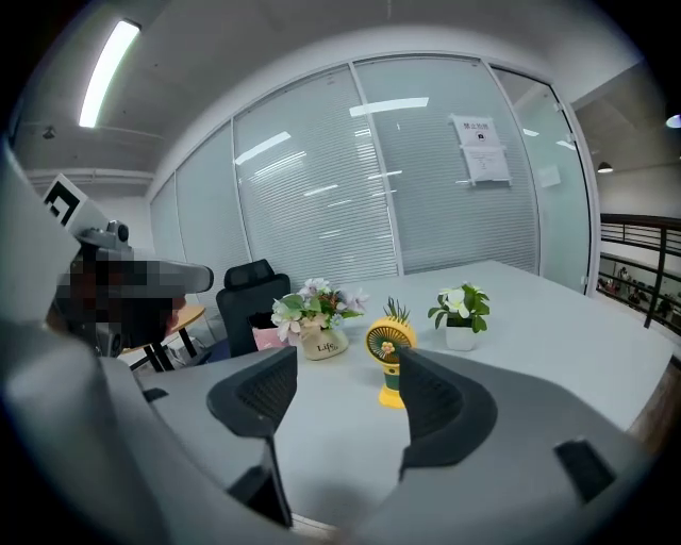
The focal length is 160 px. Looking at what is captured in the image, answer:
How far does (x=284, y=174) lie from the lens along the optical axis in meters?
0.977

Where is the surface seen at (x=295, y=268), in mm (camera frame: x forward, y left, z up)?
(1113, 343, 15)

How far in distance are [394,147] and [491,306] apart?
95.5 cm

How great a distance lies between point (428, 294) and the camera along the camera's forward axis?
608 mm

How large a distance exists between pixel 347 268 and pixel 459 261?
707mm

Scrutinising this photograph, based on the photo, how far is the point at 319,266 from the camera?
1.069 m

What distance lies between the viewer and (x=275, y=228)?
3.548 feet

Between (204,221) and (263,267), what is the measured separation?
900 millimetres

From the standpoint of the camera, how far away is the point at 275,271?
1.157 m

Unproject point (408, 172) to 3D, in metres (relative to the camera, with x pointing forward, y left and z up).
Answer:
(0.823, -0.376, 0.574)

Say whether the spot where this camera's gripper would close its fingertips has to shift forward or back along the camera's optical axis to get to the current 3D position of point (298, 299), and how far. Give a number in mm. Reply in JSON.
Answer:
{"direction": "forward", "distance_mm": 253}

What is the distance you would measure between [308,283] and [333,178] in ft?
2.621

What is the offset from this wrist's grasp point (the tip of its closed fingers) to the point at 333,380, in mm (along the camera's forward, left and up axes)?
(197, 15, -180)

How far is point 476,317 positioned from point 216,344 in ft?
5.535

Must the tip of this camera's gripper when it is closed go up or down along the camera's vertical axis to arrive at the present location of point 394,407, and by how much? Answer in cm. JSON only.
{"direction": "down", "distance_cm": 17.2}

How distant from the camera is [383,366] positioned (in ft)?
0.770

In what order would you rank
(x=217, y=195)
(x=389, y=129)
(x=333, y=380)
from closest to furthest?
1. (x=333, y=380)
2. (x=389, y=129)
3. (x=217, y=195)

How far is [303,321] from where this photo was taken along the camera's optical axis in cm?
35.1

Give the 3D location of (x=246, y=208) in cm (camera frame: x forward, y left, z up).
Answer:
(110.0, 76.0, 49.1)

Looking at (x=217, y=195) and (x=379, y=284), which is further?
(x=217, y=195)

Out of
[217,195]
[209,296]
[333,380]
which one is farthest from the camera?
[209,296]

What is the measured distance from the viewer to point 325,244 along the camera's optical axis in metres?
1.028

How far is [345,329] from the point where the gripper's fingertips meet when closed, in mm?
416

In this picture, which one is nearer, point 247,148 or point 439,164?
point 439,164

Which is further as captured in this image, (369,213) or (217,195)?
(217,195)

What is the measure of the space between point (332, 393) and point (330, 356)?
0.365 ft

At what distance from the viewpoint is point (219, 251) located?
124.4 centimetres
